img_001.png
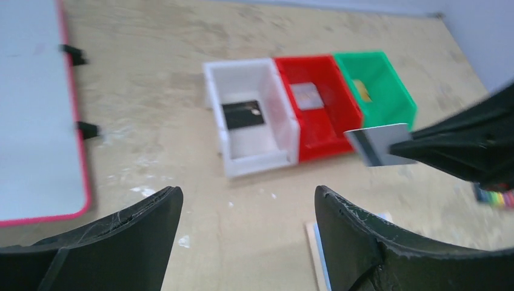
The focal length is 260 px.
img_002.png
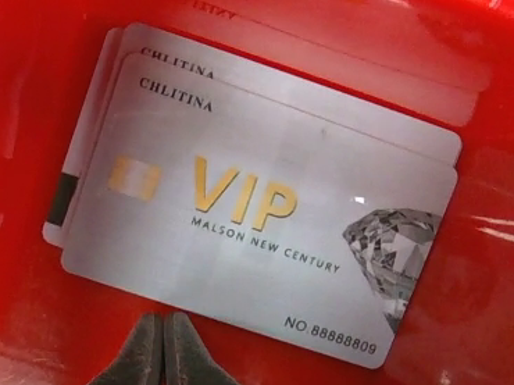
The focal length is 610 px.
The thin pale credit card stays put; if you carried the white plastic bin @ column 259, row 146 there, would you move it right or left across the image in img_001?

Right.

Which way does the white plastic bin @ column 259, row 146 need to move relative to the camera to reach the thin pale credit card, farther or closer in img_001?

Closer.

